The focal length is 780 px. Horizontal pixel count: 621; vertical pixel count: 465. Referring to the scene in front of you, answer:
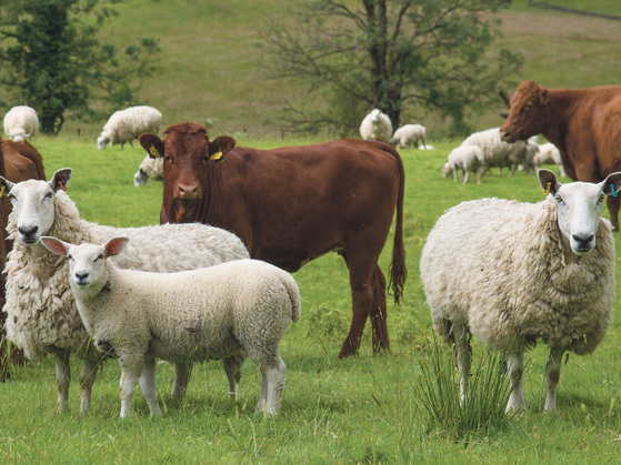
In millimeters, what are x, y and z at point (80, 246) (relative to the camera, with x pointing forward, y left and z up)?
(5014, 1491, -94)

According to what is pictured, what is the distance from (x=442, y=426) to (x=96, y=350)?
94.2 inches

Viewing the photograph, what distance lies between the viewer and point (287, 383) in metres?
6.55

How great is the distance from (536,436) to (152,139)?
4774 mm

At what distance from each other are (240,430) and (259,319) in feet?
2.50

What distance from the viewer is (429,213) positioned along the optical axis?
15754 mm

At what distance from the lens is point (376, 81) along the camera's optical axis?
38263 millimetres

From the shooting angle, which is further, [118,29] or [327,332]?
[118,29]

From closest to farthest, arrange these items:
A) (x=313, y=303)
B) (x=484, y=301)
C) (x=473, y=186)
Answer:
(x=484, y=301) → (x=313, y=303) → (x=473, y=186)

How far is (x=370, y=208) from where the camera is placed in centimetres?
882

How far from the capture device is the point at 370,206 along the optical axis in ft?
29.0

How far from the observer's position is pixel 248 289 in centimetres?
512

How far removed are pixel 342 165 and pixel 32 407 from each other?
465cm

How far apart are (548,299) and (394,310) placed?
221 inches

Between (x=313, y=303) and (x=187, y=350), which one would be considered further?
(x=313, y=303)

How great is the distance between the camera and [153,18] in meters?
68.3

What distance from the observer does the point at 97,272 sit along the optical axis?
4959 millimetres

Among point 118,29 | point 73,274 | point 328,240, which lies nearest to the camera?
point 73,274

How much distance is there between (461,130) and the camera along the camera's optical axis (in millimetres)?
39389

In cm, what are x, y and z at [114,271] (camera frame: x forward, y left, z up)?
(519, 131, -26)

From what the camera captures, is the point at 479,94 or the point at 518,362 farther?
the point at 479,94

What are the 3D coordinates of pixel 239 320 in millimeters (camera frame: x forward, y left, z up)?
(5122, 468, -578)

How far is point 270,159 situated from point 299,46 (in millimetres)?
29574
